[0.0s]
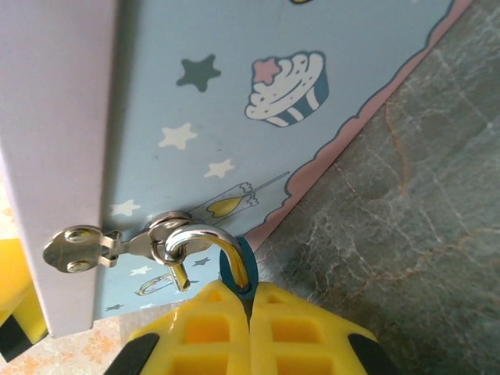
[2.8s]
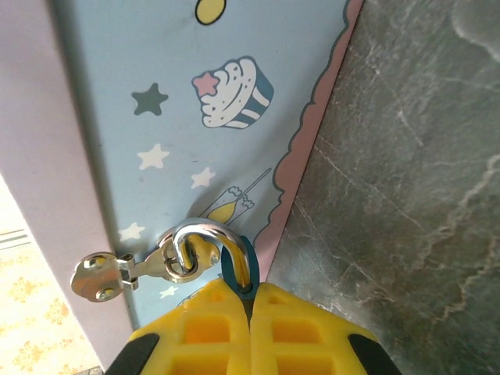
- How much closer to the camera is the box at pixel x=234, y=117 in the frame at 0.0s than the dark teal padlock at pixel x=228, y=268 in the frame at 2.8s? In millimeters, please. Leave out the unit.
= 30
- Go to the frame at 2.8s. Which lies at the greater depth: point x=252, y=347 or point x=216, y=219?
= point x=216, y=219
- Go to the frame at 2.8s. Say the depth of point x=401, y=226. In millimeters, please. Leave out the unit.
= 70
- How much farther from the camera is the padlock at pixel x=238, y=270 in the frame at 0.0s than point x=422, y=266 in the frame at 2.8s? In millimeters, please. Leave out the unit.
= 20
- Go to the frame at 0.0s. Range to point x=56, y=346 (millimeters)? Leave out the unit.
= 563
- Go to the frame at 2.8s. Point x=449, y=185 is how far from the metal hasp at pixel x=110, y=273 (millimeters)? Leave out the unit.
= 86
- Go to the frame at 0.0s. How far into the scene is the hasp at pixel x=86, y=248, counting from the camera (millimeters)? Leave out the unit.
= 78
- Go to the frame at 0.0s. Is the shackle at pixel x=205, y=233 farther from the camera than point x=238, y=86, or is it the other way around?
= shackle at pixel x=205, y=233
